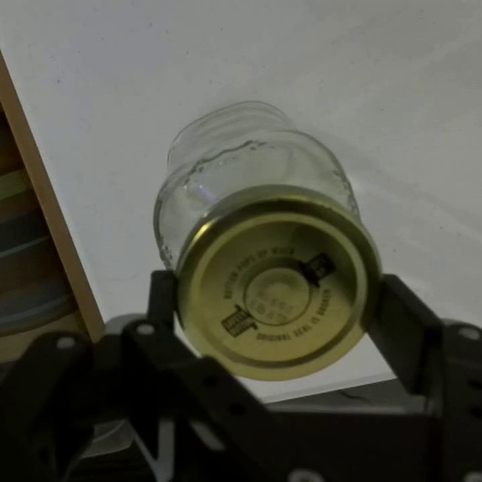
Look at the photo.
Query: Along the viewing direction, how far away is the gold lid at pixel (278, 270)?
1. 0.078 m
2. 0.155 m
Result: 2
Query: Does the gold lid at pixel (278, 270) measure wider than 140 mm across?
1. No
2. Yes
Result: 1
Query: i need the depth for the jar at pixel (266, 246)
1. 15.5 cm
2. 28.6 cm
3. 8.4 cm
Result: 1
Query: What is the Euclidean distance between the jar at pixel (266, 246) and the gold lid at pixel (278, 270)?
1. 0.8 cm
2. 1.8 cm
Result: 1
